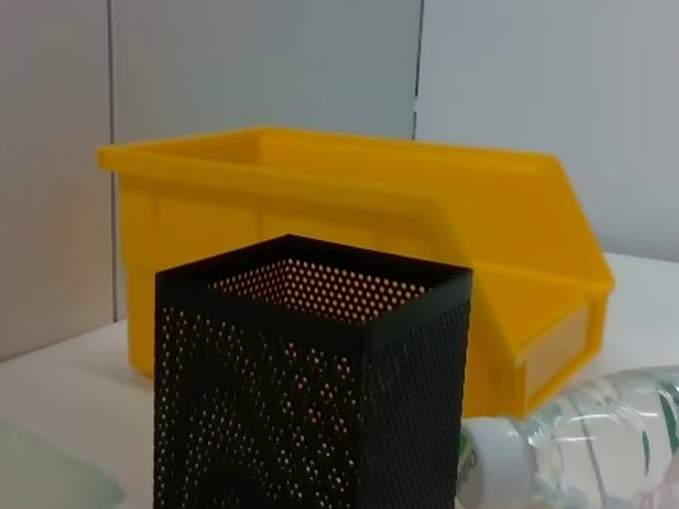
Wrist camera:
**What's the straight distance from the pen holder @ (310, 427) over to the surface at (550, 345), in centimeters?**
That's roughly 18 centimeters.

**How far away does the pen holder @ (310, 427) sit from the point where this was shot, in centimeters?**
It's about 24 centimeters away.

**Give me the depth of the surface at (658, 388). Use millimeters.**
Somewhere near 345 millimeters.

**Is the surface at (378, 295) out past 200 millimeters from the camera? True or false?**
true

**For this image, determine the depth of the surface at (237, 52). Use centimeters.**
It's 62 centimeters away.

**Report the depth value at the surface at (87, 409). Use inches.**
I'd say 17 inches.

